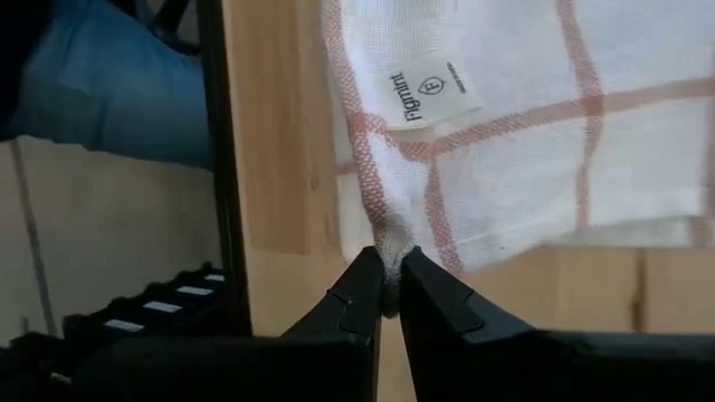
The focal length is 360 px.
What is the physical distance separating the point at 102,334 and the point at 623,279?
40.7cm

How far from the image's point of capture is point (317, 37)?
0.647 feet

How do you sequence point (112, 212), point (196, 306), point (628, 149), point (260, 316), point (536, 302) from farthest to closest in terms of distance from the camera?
point (112, 212) > point (196, 306) > point (260, 316) > point (536, 302) > point (628, 149)

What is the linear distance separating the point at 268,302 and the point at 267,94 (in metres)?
0.134

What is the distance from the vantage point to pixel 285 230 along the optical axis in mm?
227

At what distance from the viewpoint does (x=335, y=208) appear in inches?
8.29

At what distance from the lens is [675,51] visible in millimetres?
142

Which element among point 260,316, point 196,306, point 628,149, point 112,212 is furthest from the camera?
point 112,212

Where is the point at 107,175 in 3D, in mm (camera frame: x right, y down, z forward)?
(-815, -89, 1180)

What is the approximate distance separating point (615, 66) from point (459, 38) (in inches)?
2.56

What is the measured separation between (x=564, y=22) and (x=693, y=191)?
0.087 metres

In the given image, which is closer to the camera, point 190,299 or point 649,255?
point 649,255

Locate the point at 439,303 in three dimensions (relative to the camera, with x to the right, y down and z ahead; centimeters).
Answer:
(1.6, 1.9, 6.9)

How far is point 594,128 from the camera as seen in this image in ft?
0.508

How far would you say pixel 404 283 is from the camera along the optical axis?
88mm

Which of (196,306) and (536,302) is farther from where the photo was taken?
(196,306)

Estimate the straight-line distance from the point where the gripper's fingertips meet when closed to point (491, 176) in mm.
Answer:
82

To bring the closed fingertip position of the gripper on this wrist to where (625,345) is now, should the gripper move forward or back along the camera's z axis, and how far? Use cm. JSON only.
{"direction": "back", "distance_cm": 7.4}

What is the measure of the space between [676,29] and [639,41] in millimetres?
12

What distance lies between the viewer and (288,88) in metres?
0.209

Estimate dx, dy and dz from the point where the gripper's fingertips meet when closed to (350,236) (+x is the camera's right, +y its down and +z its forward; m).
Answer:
(-0.014, 0.001, 0.101)

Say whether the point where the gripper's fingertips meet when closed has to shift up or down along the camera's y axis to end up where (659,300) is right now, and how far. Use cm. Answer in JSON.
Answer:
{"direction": "down", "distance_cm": 2.5}

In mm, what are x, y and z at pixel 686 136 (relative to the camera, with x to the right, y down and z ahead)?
(134, -27, 145)

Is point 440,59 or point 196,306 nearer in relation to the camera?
point 440,59

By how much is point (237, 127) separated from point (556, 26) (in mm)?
179

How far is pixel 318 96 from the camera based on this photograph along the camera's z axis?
20.3 centimetres

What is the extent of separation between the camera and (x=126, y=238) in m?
1.187
